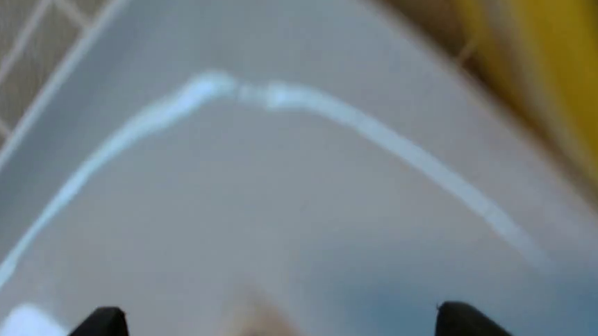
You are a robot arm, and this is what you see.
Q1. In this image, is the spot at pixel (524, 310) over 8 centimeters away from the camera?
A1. yes

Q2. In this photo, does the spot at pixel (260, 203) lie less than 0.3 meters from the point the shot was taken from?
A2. yes

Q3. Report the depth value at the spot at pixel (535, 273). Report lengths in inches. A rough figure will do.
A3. 7 inches

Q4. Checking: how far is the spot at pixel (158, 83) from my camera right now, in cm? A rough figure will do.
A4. 16 centimeters

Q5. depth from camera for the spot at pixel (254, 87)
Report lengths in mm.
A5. 156 millimeters

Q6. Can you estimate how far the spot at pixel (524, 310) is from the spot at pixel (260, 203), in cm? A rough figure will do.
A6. 7 centimeters

